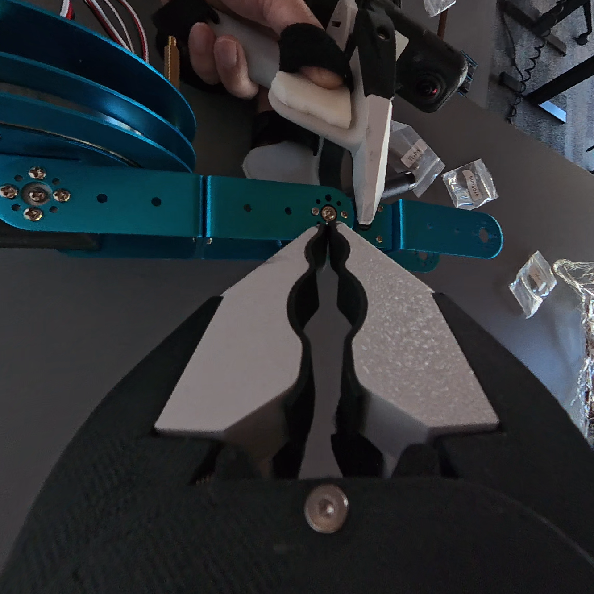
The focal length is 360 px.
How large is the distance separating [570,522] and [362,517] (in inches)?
1.19

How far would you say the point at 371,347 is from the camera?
81 mm

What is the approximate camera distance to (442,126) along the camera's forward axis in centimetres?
30.2

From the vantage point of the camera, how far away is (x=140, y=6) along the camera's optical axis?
22.1 cm

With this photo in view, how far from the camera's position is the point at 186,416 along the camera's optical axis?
0.072 metres

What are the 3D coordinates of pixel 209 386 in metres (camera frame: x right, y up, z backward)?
(-0.017, -0.017, -0.077)

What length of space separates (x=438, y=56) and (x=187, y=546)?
0.280 meters

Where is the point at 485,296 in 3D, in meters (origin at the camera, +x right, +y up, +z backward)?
(0.171, 0.002, -0.307)

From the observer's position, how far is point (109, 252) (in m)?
0.181

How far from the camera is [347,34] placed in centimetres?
17.9

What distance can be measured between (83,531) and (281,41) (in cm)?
18.3

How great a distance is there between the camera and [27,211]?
124mm

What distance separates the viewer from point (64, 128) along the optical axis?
0.114 meters

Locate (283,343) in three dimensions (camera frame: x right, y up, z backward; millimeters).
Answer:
(-2, -10, -84)

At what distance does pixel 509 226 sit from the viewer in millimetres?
322
